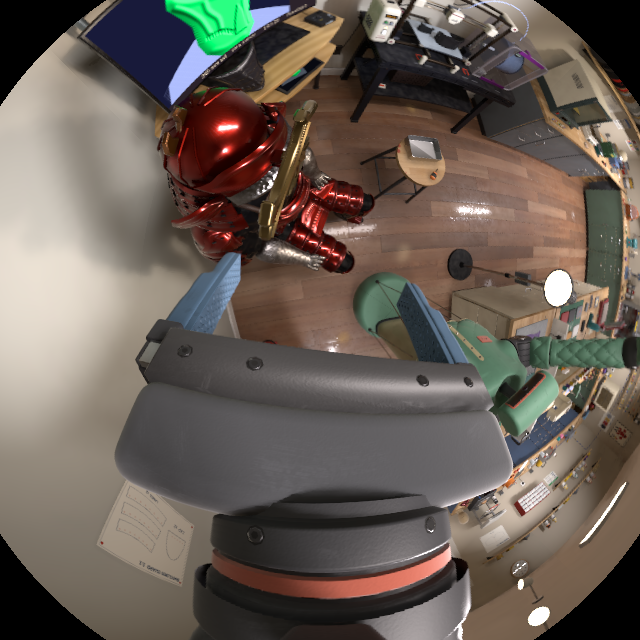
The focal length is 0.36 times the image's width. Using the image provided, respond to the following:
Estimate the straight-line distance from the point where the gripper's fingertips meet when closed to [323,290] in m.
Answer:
1.692

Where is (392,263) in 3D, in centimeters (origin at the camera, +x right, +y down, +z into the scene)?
(59.6, -46.5, 180.7)

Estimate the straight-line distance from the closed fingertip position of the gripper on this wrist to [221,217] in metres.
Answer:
0.366

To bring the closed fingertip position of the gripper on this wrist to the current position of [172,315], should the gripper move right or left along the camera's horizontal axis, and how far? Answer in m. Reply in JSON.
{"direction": "left", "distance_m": 0.064}

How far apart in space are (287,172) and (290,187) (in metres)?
0.083

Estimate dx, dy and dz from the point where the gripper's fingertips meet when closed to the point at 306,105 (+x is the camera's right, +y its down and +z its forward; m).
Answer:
(-0.017, -0.195, 0.017)

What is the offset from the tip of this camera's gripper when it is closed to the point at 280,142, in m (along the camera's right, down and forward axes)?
(-0.060, -0.230, 0.113)

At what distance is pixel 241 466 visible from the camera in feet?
0.124

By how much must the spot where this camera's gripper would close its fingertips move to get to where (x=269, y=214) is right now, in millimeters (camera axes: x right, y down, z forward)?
(-45, -63, 29)

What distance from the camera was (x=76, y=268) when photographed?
0.375 meters

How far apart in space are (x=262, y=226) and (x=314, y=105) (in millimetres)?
152

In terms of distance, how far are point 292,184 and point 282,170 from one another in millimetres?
81

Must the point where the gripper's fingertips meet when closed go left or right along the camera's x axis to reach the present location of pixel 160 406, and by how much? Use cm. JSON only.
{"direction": "left", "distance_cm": 4.0}

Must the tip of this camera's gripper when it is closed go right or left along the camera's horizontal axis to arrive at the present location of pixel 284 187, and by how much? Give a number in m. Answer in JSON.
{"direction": "left", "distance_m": 0.037}

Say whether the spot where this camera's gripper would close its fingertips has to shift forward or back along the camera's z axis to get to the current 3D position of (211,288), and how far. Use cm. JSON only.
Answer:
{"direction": "back", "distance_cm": 4.7}

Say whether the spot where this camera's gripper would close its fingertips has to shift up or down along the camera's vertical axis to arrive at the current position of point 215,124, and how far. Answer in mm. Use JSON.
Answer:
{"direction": "up", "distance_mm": 232}

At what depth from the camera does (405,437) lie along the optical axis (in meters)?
0.049

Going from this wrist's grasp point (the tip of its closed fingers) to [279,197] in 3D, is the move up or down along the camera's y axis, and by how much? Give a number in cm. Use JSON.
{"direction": "up", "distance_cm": 8.6}

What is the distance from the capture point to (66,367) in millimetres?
316

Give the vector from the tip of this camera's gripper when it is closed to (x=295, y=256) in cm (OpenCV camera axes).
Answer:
(-10.0, -22.5, 74.2)
